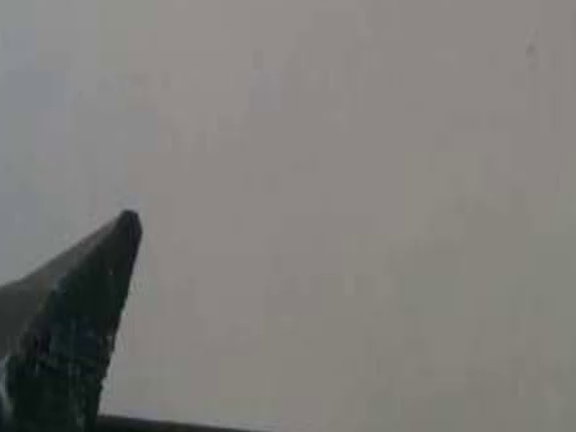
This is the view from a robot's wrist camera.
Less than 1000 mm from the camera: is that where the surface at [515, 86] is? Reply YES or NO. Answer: YES
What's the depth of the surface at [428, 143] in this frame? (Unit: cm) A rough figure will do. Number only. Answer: 47
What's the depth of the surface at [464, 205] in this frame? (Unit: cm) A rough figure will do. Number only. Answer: 48
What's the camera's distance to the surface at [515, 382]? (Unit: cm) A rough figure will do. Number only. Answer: 52
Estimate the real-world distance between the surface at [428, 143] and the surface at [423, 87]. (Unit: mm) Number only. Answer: 34
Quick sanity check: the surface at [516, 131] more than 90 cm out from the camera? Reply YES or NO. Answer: NO
